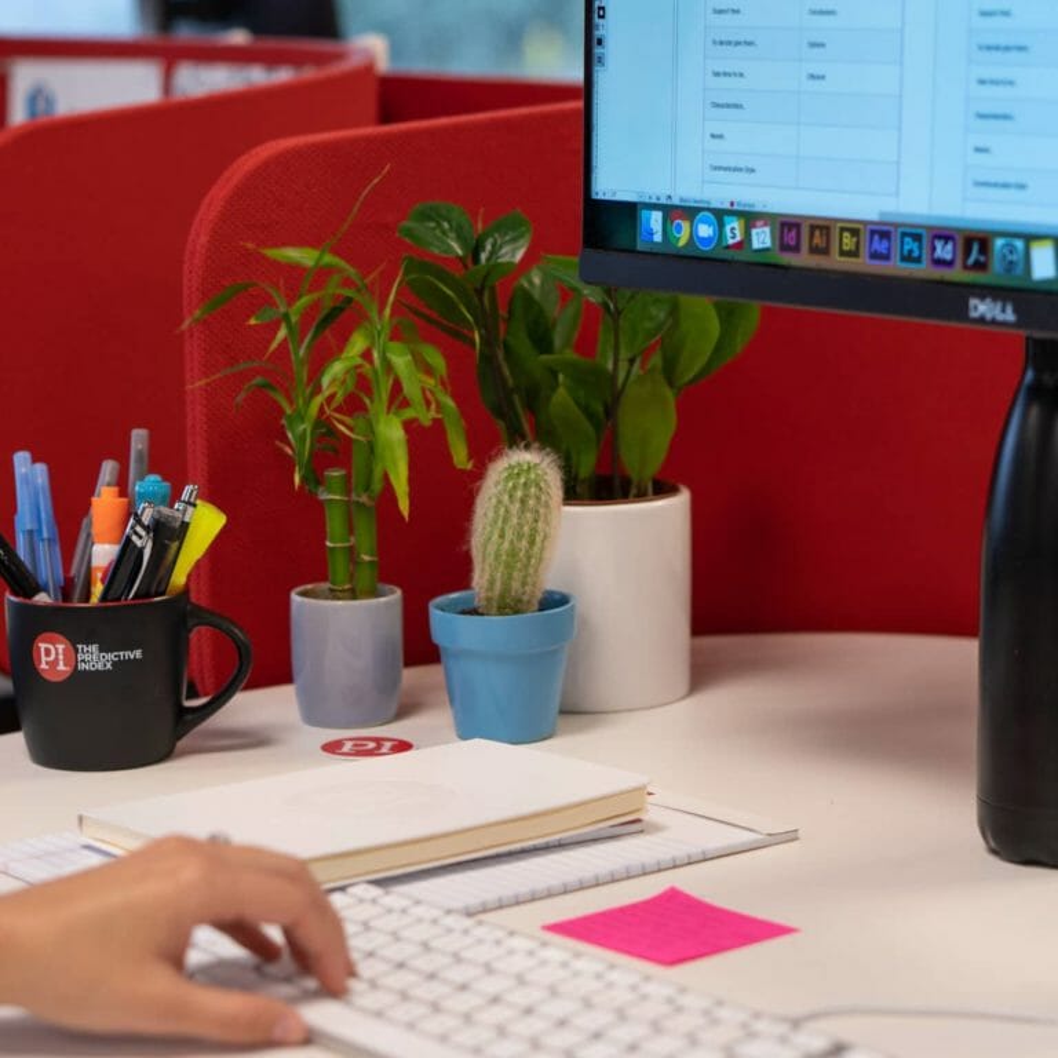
In this picture, how far from the camera is the gray ceramic pot at (346, 656) (meters)? Use a full sentence.
Answer:
The camera is separated from the gray ceramic pot at (346, 656) by 1.67 m.
Depth-wise, which is further back, the pink sticky note at (668, 927) or the white ceramic planter at (627, 601)? Use a full sentence.
Answer:
Depth comparison of the pink sticky note at (668, 927) and the white ceramic planter at (627, 601): the farther is the white ceramic planter.
How broad is the blue pen at (47, 535) (meters)? Tell me briefly.
Answer:
The blue pen at (47, 535) is roughly 0.01 m across.
Report the depth value at the pen at (87, 536). Answer in meters. Use a full sentence.
Answer:
The pen at (87, 536) has a depth from the camera of 1.63 m.
Can you estimate how long the white ceramic planter at (627, 601) is (meters)? Use a full sentence.
Answer:
At its longest, the white ceramic planter at (627, 601) measures roughly 0.11 m.
Range to the blue flower pot at (503, 666) (meters)? Use a full sentence.
Answer:
The camera sees the blue flower pot at (503, 666) at a depth of 1.62 m.
How wide is the gray ceramic pot at (346, 656), for grasping purposes (meters)? Use a full sentence.
Answer:
The width of the gray ceramic pot at (346, 656) is 0.06 m.
